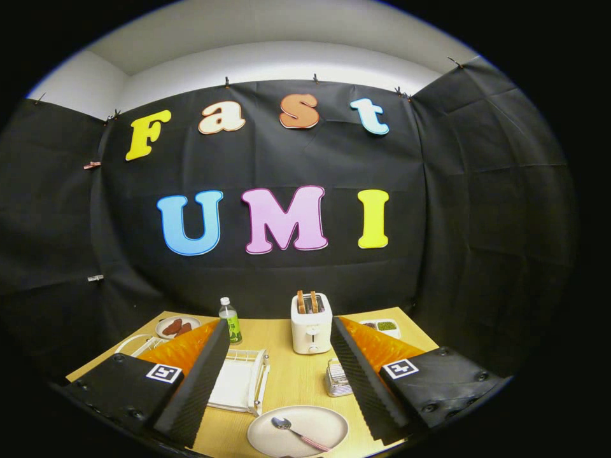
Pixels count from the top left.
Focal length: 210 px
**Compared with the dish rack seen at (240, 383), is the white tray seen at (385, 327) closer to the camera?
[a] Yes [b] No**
b

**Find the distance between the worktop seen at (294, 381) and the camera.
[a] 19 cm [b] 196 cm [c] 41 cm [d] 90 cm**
c

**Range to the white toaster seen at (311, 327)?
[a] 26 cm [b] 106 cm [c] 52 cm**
c

